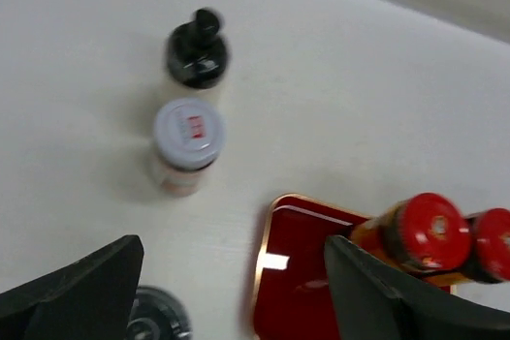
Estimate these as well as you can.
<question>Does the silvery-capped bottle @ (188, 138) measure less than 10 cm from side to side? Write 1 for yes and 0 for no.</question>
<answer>1</answer>
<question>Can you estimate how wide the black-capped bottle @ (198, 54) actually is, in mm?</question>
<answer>approximately 55 mm</answer>
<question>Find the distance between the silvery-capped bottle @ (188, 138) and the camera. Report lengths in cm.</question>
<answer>approximately 31.9 cm</answer>
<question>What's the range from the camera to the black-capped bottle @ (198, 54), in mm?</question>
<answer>approximately 322 mm</answer>
